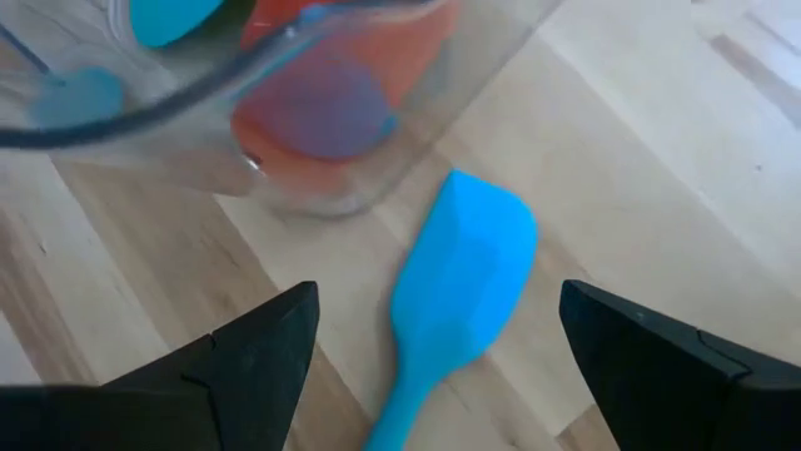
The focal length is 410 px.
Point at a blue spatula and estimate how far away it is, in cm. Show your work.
Position in the image: (466, 271)
Endpoints: (391, 298), (488, 345)
Apparent size = √((488 − 391)² + (345 − 298)²) = 108 px
True size ≈ 3.5 cm
Depth = focal length × true size / apparent size = 410 × 3.5 / 108 = 13.3 cm
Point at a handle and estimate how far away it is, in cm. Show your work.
Position in the image: (409, 390)
Endpoints: (383, 410), (412, 424)
Apparent size = √((412 − 383)² + (424 − 410)²) = 32 px
True size ≈ 1.0 cm
Depth = focal length × true size / apparent size = 410 × 1.0 / 32 = 12.8 cm
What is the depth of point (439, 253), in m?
0.137
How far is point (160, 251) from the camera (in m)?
0.151
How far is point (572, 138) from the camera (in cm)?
14.6
